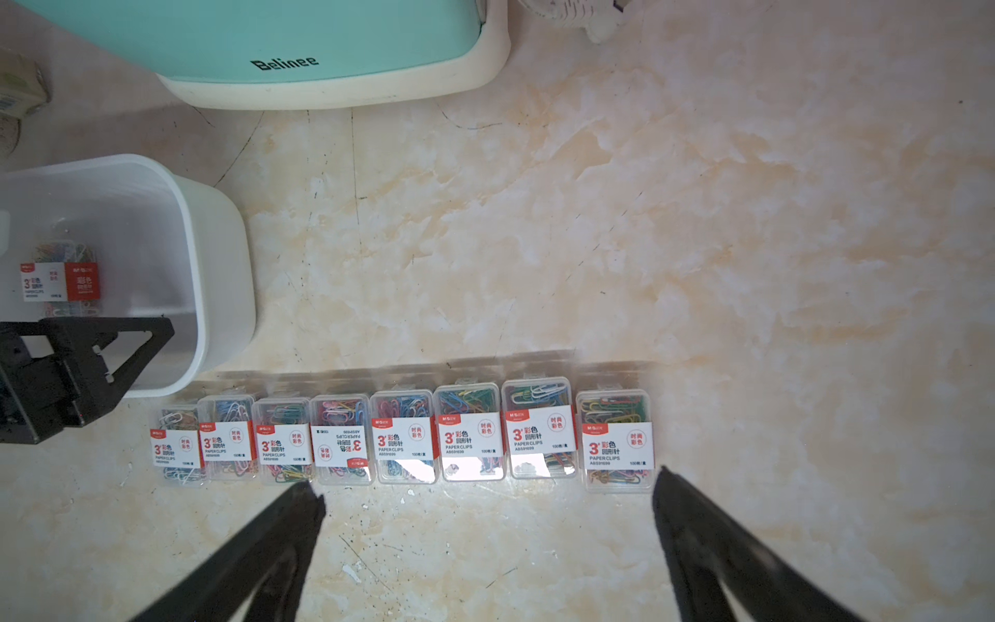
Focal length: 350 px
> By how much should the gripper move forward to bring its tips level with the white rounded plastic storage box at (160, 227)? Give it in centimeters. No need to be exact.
About 25 cm
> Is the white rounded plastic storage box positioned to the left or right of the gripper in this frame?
Left
